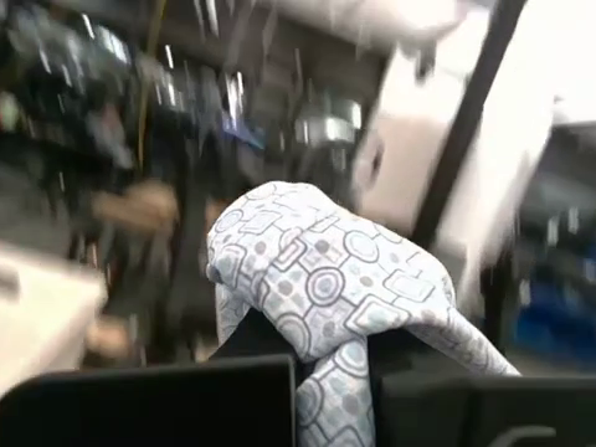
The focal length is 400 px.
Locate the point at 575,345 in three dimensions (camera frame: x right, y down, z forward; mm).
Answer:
(3322, 1469, 4909)

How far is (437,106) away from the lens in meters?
4.857

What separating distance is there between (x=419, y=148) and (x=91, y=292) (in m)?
4.908

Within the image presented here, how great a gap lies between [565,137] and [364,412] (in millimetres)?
5812

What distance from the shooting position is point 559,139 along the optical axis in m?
4.851

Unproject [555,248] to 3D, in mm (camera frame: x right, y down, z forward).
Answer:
(3032, 301, 4837)

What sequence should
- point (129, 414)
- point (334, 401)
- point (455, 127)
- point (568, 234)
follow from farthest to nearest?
point (568, 234) > point (455, 127) > point (334, 401) > point (129, 414)

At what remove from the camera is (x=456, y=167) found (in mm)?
662

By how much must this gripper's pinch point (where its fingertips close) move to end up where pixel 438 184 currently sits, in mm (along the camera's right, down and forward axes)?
(225, -84, 561)

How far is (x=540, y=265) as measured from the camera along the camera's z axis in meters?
4.829

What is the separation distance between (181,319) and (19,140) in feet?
14.470

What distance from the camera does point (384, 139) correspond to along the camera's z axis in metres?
4.987

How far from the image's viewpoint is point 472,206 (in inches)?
180.16

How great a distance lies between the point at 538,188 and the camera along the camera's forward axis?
191.67 inches

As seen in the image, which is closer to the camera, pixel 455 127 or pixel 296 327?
pixel 296 327

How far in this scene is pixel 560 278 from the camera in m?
4.830

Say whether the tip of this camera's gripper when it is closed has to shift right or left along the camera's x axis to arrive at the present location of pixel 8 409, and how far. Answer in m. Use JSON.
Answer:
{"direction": "left", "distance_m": 0.032}

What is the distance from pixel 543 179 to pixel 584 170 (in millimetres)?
464

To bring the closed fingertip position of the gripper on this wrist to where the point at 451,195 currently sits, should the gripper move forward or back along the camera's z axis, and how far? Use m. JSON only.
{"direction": "forward", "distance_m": 0.562}

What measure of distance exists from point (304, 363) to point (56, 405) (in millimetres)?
38

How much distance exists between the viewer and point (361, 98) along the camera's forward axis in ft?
15.560

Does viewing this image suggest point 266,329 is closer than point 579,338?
Yes

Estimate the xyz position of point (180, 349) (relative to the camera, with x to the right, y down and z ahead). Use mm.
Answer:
(-207, 222, 696)

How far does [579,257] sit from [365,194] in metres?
2.598

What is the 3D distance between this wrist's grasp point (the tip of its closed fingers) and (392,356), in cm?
4.6

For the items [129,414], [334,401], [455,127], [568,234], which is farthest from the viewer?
[568,234]

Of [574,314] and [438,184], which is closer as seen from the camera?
[438,184]
